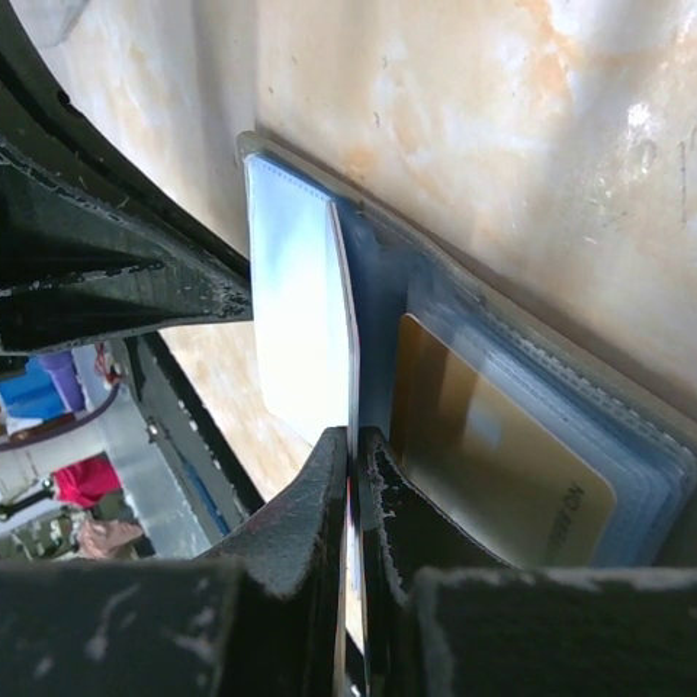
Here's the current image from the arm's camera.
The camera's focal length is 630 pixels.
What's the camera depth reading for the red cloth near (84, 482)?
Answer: approx. 2817 millimetres
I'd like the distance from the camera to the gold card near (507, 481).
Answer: approx. 116 millimetres
